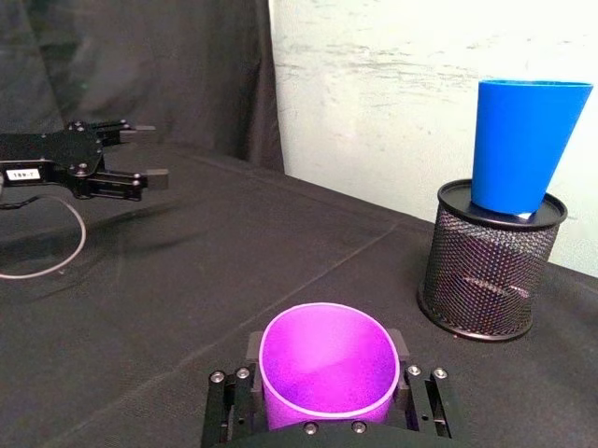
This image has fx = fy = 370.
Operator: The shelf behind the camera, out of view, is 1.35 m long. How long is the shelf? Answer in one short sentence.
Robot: The shelf is 1.35 m long.
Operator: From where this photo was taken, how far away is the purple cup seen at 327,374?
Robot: 16.9 cm
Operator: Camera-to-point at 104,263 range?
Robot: 36.7 cm
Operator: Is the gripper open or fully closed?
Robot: It is partly open, with its jaws around an object.
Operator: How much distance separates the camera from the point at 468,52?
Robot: 60.5 cm
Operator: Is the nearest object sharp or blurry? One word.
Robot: Sharp
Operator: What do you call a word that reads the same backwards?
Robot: A palindrome
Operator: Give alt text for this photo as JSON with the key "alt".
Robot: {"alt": "A robot gripper holds a purple cup over a dark cloth, with a blue cup on a black mesh holder to the right and another robot arm to the left."}
